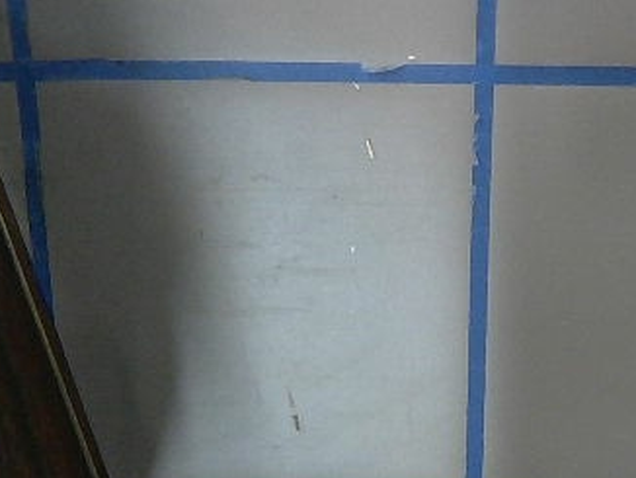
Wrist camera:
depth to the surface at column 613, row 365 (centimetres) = 48.5
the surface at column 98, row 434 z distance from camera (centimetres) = 53.5
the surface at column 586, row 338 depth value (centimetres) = 48.4
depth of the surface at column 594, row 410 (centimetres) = 49.1
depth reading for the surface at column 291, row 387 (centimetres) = 51.5
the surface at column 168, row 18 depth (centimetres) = 48.7
